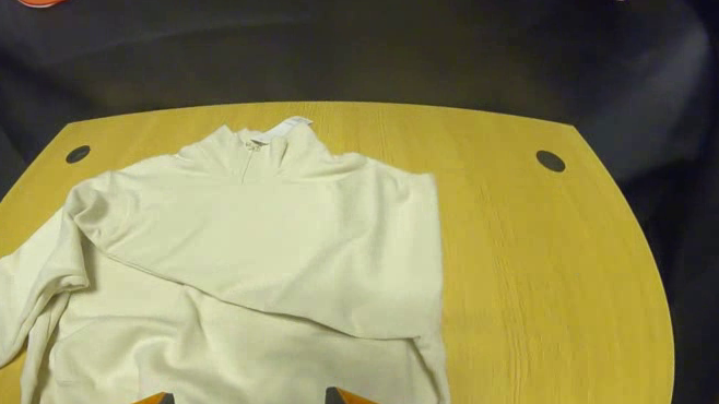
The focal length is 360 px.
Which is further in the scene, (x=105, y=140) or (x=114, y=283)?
(x=105, y=140)

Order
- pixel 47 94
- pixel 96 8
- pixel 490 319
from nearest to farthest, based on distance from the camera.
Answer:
pixel 490 319 < pixel 96 8 < pixel 47 94

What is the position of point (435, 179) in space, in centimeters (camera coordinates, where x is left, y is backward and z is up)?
(-10.9, -48.7, 3.6)

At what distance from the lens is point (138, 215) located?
38.9cm

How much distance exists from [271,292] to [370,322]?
10.3 cm

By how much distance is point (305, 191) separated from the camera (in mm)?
441

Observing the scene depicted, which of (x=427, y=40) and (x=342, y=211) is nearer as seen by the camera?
(x=342, y=211)

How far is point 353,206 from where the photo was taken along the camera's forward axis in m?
0.414

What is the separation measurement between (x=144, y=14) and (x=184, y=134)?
271 mm

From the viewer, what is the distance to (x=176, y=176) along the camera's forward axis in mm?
455

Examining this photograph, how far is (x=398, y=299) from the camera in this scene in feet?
1.071

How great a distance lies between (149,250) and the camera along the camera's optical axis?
35.1cm

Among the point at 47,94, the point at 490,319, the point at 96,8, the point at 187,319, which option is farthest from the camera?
the point at 47,94

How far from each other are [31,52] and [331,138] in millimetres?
679

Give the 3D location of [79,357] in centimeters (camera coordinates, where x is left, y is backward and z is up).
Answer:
(26.1, -22.4, -17.2)

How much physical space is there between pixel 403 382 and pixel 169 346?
0.701ft

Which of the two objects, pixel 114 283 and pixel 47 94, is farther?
pixel 47 94

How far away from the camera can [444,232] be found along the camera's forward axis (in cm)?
41.7

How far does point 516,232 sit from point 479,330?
164 mm

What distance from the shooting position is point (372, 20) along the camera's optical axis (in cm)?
50.2

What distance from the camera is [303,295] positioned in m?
0.318

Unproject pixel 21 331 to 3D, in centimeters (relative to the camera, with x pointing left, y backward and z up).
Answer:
(36.9, -22.7, -16.3)

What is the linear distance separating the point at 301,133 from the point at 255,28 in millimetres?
224
